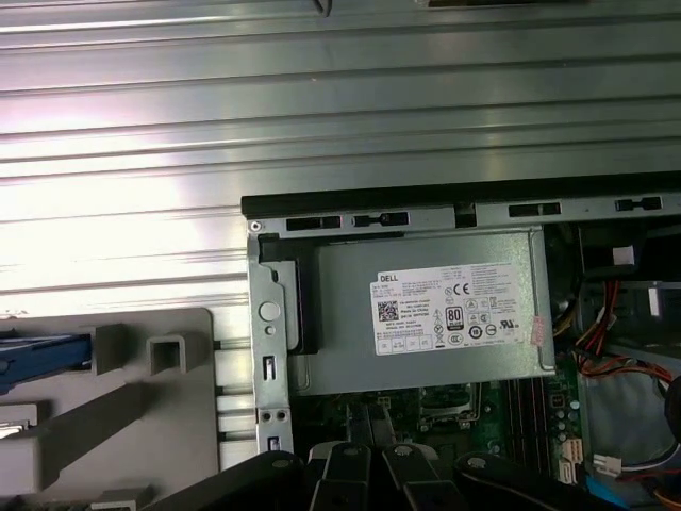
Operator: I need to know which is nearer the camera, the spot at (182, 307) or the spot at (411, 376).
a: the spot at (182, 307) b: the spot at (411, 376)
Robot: b
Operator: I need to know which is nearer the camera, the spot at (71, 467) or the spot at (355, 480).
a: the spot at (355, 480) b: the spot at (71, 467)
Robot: a
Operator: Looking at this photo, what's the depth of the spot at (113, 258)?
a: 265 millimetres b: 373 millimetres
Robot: b
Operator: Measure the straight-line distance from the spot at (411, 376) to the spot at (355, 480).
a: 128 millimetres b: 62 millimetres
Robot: a
